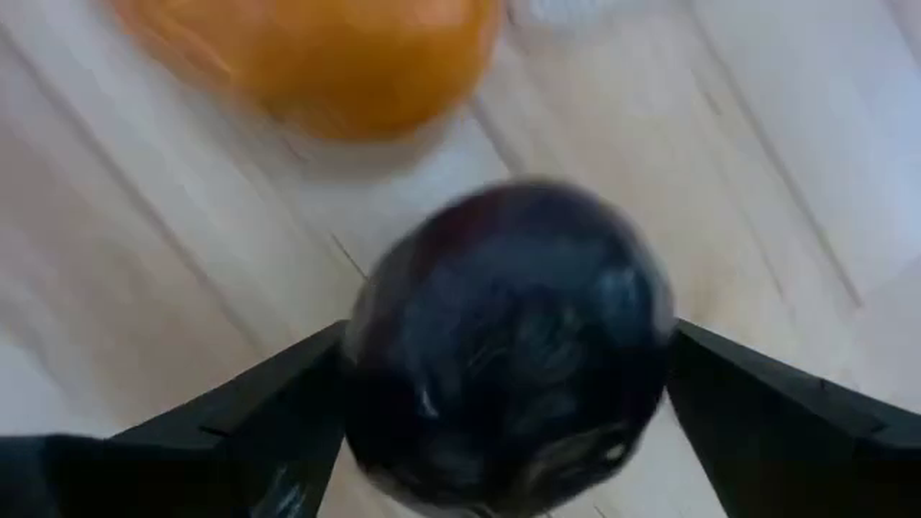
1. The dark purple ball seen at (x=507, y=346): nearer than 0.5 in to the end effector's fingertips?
No
